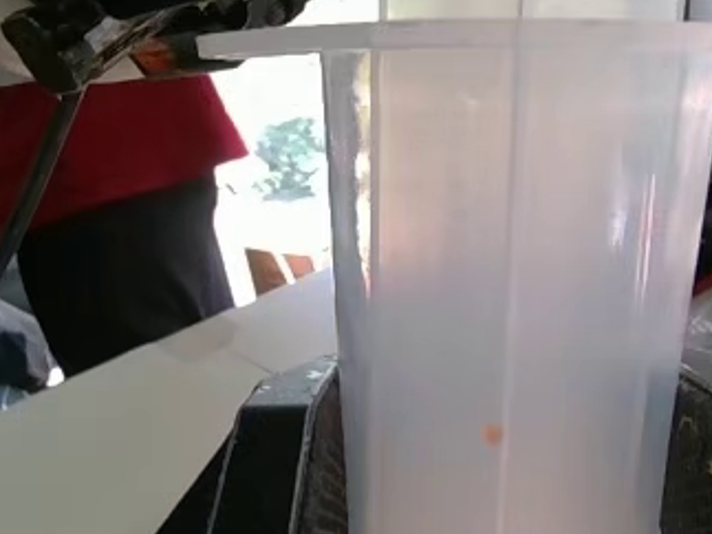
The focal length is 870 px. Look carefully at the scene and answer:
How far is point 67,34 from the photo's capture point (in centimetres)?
14.0

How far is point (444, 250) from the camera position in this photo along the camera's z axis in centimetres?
7.6

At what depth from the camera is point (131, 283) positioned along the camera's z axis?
36.53 inches

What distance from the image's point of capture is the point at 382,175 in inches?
3.05

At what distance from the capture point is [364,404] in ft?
0.277

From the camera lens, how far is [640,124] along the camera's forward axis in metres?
0.071

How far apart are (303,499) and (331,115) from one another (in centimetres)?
3.5

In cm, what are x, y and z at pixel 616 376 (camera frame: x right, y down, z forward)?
(2.3, 1.0, 7.6)

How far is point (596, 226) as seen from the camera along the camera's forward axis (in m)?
0.072

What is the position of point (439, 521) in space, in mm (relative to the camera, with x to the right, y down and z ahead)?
(8, 25, 82)

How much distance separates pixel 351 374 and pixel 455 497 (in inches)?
0.62

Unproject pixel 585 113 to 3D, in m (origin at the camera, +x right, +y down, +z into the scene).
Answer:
(0.018, -0.012, 0.070)

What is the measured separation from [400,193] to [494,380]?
0.061ft

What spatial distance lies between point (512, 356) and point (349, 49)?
1.17 inches

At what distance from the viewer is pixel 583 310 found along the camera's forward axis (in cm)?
7.4

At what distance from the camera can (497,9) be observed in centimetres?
7.5

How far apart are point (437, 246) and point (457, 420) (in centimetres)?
1.6

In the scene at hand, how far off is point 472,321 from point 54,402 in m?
0.596
